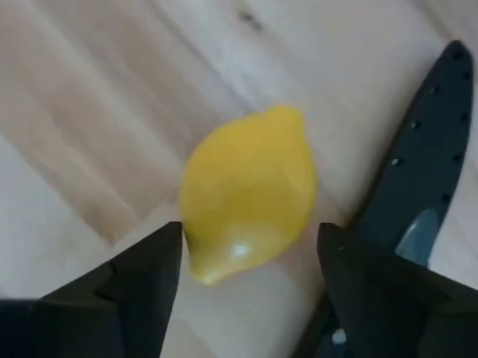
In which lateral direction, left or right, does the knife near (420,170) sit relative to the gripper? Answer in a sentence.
Compared with the jaws, the knife near (420,170) is off to the right.

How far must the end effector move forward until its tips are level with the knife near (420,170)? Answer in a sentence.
The forward distance from the fingertips along the gripper's pointing direction to the knife near (420,170) is 2.2 centimeters.

